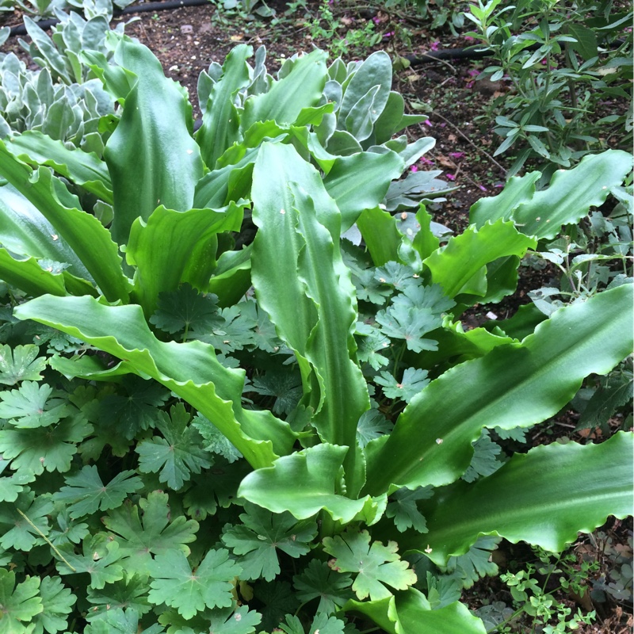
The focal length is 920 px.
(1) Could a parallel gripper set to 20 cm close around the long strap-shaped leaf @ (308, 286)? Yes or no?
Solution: Yes.
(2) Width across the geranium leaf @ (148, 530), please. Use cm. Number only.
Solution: 9.2
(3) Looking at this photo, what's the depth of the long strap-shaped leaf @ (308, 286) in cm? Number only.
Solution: 98.9
